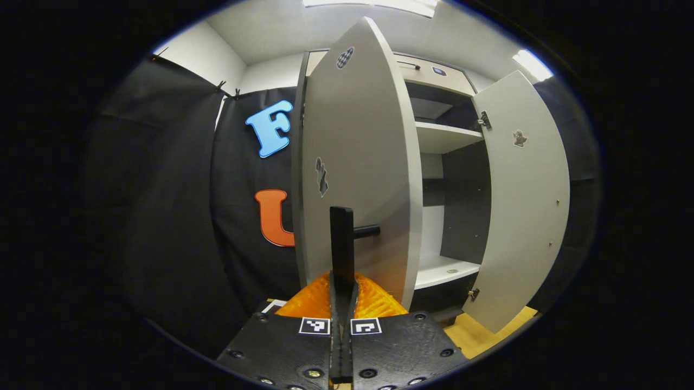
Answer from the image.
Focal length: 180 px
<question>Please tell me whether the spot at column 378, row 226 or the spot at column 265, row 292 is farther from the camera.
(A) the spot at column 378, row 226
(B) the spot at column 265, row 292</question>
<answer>B</answer>
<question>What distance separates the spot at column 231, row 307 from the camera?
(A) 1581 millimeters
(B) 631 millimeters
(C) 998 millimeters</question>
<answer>B</answer>
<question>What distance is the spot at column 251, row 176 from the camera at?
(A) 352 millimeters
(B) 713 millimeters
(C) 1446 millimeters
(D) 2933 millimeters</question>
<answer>B</answer>
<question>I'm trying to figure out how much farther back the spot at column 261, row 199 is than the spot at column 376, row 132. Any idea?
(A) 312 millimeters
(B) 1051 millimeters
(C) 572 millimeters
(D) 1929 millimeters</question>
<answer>C</answer>
